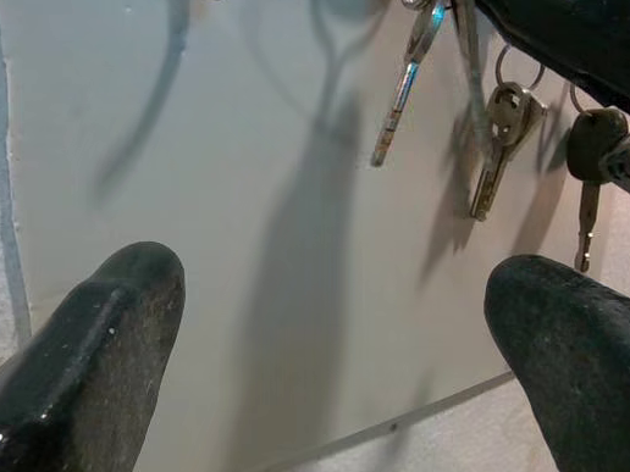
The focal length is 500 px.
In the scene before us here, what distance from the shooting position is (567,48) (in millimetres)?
135

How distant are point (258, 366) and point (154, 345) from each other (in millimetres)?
94

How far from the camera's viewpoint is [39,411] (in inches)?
2.16

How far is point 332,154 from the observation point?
166 millimetres

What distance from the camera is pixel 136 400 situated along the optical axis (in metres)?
0.076

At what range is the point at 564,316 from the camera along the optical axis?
0.078 m

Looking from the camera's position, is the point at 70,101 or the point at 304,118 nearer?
the point at 70,101

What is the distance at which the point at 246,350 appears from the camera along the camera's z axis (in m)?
0.168

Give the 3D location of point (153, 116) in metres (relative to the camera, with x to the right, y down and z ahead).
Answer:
(-0.044, -0.032, 0.133)

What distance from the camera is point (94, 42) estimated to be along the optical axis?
121mm

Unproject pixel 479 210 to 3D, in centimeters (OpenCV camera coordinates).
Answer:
(7.1, -1.1, 21.4)

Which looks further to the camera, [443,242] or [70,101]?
[443,242]

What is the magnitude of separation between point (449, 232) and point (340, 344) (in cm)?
6.5

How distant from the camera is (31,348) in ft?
0.207

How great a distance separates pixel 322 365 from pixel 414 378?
0.053 m

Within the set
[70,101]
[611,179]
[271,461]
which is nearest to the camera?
[70,101]

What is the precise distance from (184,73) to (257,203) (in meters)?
0.044
